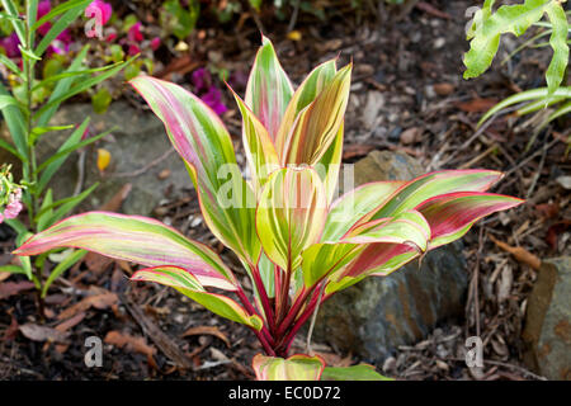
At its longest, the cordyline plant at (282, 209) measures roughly 22.2 in.
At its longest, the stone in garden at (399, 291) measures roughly 10.8 in.
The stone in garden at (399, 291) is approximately 7.0 in in width.
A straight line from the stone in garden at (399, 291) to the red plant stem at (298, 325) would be 8.0 in long.
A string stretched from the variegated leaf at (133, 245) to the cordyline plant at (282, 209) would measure 6.9 in.
